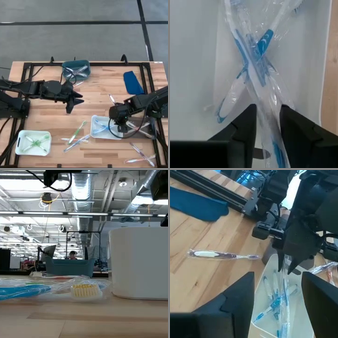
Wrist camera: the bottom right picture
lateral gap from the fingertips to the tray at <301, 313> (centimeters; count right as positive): +8.2
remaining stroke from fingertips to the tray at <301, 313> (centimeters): 25.1
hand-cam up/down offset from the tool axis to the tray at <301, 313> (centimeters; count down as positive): +25.5
